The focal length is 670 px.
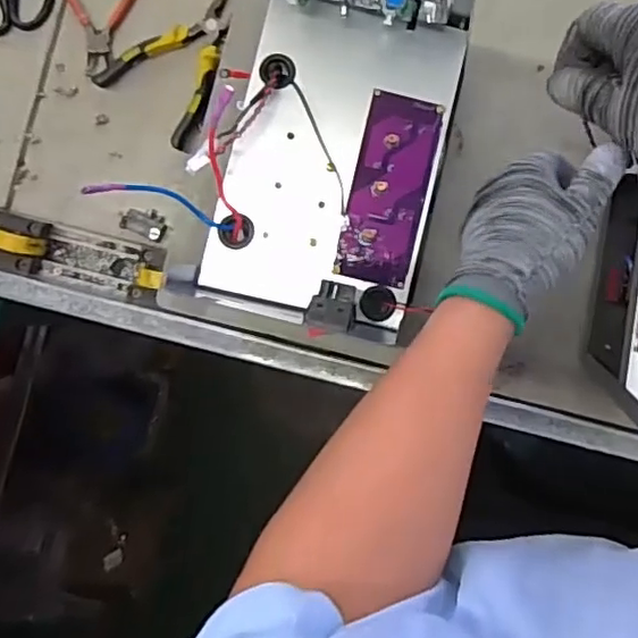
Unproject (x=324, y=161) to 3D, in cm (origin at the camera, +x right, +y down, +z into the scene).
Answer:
(0.6, -11.6, 47.4)

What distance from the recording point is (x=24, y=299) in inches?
25.28

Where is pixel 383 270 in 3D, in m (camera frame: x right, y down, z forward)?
(0.049, -0.037, 0.477)

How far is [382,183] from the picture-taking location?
464 mm

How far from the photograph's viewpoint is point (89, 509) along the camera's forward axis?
4.479 ft

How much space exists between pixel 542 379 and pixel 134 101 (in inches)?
19.59

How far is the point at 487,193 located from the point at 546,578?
0.24m

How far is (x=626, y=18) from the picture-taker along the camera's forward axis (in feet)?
0.99

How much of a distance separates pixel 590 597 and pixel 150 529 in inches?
47.03

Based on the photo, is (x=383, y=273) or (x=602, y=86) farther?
(x=383, y=273)

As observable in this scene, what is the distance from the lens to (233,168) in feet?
1.60

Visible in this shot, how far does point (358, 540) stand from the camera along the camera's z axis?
0.38 m

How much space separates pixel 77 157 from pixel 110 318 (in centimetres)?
20.3

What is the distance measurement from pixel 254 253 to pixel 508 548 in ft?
0.84

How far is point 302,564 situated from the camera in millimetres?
369

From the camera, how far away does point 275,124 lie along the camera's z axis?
1.575 ft

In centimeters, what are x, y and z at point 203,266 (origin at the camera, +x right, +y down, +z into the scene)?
(-7.8, -4.1, 48.8)

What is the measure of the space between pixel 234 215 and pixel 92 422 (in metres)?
0.99

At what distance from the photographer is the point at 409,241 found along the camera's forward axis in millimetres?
477
